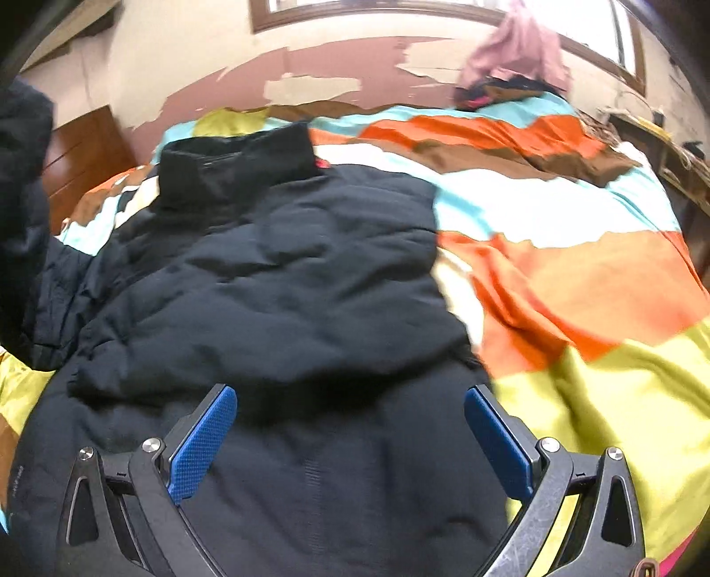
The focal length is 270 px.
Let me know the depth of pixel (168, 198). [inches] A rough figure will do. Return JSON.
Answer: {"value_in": 13}
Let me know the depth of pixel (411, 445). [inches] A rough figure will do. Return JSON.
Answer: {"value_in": 5}
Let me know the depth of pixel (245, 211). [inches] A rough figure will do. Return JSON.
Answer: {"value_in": 13}
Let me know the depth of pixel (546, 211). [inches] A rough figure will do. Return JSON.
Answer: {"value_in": 12}
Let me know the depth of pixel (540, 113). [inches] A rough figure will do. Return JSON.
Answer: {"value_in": 19}
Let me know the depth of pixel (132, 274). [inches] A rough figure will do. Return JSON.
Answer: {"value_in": 11}
